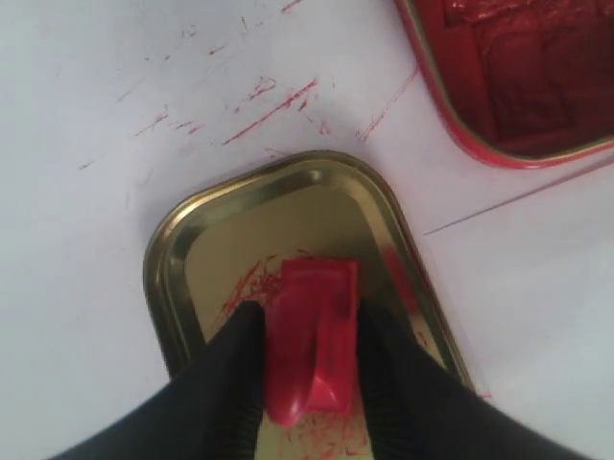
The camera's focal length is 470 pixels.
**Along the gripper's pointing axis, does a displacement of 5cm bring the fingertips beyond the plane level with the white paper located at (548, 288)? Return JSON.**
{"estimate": true}

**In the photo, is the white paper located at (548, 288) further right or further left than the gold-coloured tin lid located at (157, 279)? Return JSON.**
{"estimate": "right"}

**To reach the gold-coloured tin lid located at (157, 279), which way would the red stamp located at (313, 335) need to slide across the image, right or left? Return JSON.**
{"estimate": "left"}

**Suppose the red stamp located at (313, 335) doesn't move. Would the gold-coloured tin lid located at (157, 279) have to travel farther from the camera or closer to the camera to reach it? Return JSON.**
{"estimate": "closer"}

